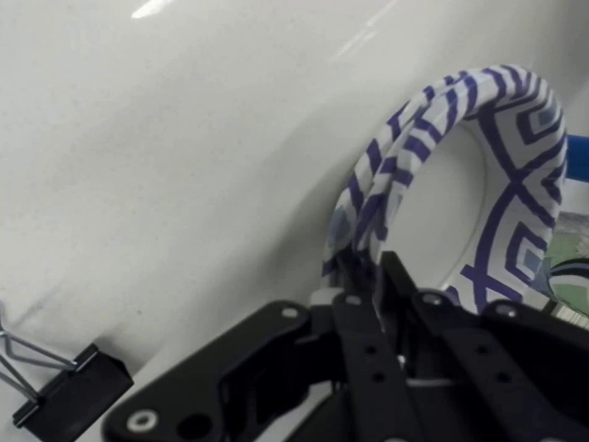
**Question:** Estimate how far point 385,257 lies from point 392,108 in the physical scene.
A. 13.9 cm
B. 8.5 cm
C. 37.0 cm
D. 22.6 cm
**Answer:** B.

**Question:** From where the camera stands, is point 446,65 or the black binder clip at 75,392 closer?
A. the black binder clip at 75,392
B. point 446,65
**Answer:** A.

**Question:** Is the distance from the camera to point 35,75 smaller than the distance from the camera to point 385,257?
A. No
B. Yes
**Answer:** B.

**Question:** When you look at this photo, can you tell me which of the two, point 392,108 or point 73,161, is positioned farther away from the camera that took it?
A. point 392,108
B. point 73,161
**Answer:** A.

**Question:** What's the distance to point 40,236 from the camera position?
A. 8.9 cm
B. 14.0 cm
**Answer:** B.

